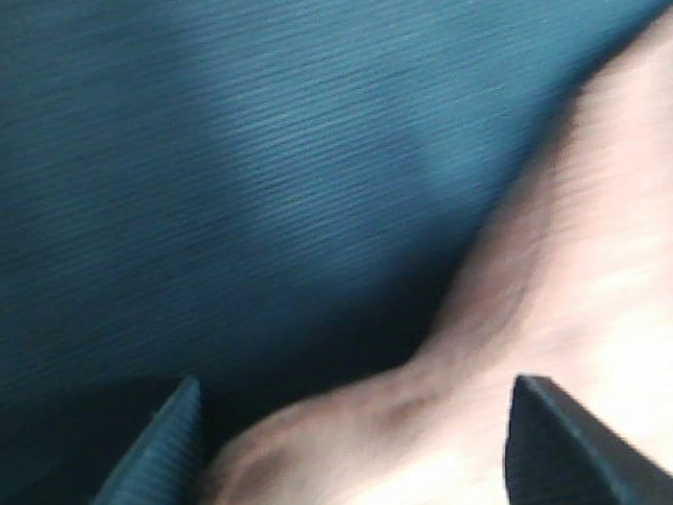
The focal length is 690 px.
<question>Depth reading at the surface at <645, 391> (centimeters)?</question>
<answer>16.3</answer>
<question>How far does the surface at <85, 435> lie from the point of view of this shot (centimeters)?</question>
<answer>11.8</answer>
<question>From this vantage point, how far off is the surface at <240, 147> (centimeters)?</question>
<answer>12.1</answer>
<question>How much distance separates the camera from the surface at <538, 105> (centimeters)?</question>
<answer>14.3</answer>
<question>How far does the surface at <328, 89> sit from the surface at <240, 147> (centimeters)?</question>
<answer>1.9</answer>
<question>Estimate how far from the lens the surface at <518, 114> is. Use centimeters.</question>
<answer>14.2</answer>
